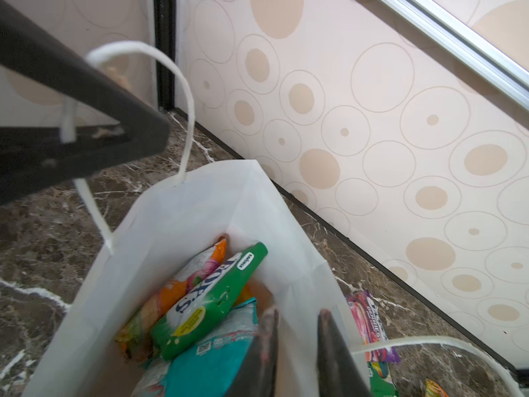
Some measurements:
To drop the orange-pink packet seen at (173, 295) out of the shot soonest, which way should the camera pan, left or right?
right
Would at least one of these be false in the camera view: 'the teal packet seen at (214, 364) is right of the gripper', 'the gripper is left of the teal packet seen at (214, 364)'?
yes
